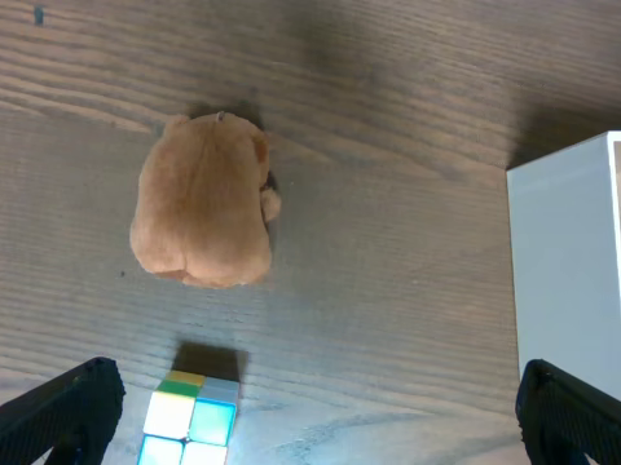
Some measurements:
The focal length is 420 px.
**Question:** Placing a thin print of this photo face down on a lightbox and looking down through the paper, which side would the brown plush toy appear on: left or right?
**Answer:** right

**Question:** Which half of the photo would a careless crop have to discard to lose the multicoloured plastic cube at (194, 402), right or left?
**Answer:** left

**Question:** Is 'go left' good advice for getting the gripper to the brown plush toy, judging by the camera view?
**Answer:** yes

**Question:** Scanning the photo bottom row first and moving up, which gets encountered earlier, the multicoloured plastic cube at (194, 402) or the brown plush toy?
**Answer:** the multicoloured plastic cube

**Question:** With the picture turned half a revolution, where would the multicoloured plastic cube at (194, 402) lie relative to the gripper, right or left?
**Answer:** right

